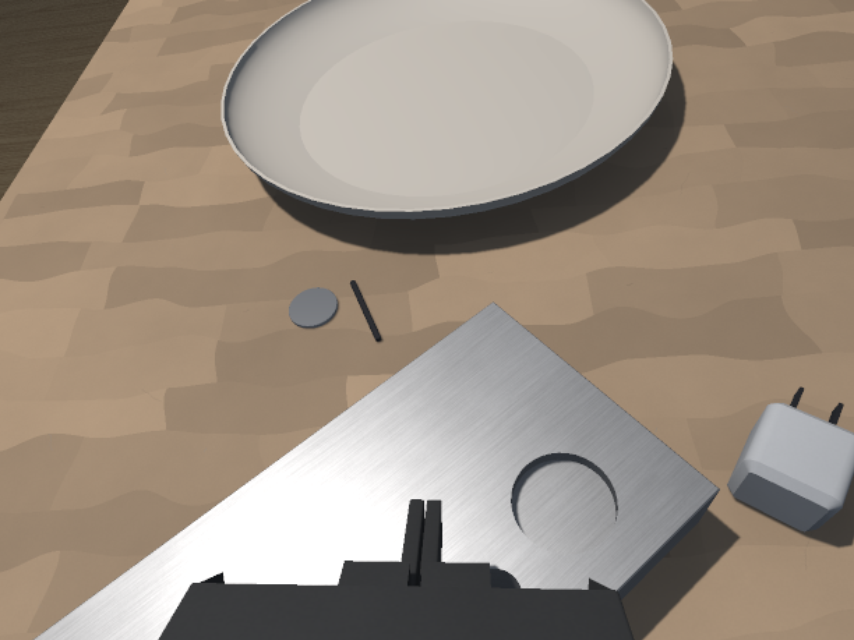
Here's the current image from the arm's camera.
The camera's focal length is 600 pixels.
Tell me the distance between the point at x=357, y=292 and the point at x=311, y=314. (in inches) 0.9 inches
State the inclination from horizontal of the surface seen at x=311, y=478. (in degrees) 0°
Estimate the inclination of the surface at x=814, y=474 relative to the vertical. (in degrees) 90°
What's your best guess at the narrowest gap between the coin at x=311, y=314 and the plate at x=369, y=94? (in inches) 1.5 inches
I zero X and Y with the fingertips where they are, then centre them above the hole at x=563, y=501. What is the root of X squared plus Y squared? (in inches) 1.6 inches
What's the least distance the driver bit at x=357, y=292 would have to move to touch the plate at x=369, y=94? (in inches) 1.2 inches
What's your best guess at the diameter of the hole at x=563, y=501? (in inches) 1.3 inches
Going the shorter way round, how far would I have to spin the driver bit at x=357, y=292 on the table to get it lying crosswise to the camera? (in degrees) 68°
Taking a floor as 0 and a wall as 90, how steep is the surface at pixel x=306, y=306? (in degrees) 0°
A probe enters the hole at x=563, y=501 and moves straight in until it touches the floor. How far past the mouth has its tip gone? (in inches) 0.2 inches
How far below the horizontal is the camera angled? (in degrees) 52°
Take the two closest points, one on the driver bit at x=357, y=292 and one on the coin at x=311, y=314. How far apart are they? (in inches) 0.3 inches
